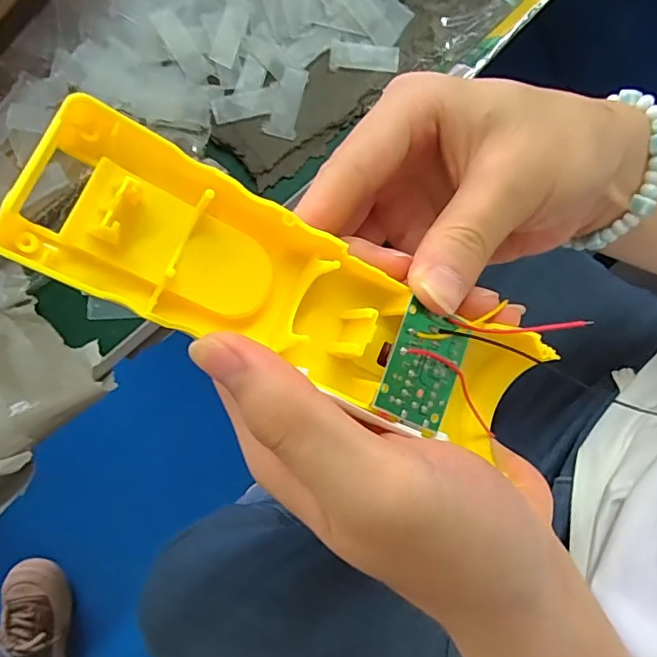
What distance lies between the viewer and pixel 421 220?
208 millimetres

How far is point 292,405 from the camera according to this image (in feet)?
0.407

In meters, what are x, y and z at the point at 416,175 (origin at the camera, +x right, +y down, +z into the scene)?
(0.033, -0.058, 0.196)

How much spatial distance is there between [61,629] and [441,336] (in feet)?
3.516

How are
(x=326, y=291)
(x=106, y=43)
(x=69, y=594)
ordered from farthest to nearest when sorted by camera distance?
(x=69, y=594), (x=106, y=43), (x=326, y=291)

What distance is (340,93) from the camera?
36.0cm

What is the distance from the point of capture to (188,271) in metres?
0.139

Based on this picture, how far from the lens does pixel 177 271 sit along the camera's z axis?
138 mm

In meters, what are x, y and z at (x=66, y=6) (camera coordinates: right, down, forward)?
(-0.165, -0.203, 0.337)

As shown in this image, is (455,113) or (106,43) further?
(106,43)

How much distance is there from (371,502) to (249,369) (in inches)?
1.65

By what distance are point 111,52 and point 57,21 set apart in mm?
37

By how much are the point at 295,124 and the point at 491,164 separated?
22.0 cm

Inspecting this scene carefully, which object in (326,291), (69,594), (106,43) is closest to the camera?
(326,291)

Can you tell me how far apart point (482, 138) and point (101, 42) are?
28.6cm

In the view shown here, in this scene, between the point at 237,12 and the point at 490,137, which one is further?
the point at 237,12

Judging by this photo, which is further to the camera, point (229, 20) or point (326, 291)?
point (229, 20)

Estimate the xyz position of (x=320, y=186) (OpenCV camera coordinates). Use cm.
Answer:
(-0.2, -4.4, 16.1)

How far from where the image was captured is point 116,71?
1.127ft

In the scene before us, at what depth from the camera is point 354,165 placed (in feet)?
0.527

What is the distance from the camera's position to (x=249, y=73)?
14.07 inches

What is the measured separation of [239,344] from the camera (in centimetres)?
12.8

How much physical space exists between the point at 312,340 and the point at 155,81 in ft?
0.896
